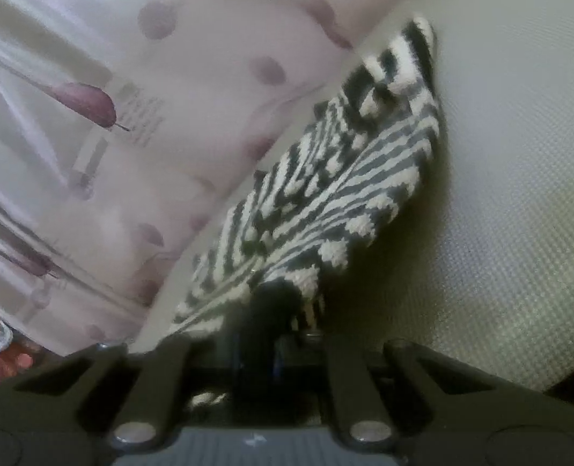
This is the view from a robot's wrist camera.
does the spot at x=436, y=162 exceed 3.9 inches in distance from the camera
[A] Yes
[B] No
[A] Yes
Estimate how far from the lens the spot at x=131, y=23 is.
[A] 25.6 inches
[B] 44.8 inches
[A] 25.6 inches
The spot at x=84, y=259 is how far from the spot at x=436, y=162?
[A] 67.9 inches
[B] 39.1 inches
[B] 39.1 inches
depth of the spot at x=143, y=162
[A] 160.9 inches
[B] 73.5 inches
[C] 33.6 inches
[C] 33.6 inches
What distance is the spot at x=48, y=214 from the camera at?
[A] 36.7 inches
[B] 70.2 inches
[A] 36.7 inches
i need the depth for the spot at x=564, y=150
[A] 0.6 inches
[B] 6.0 inches
[C] 1.3 inches
[D] 2.8 inches
[B] 6.0 inches
How far apart are the spot at x=143, y=162 and the spot at x=48, y=214 in real space, point to point?
[A] 13.4 inches
[B] 7.4 inches
[A] 13.4 inches
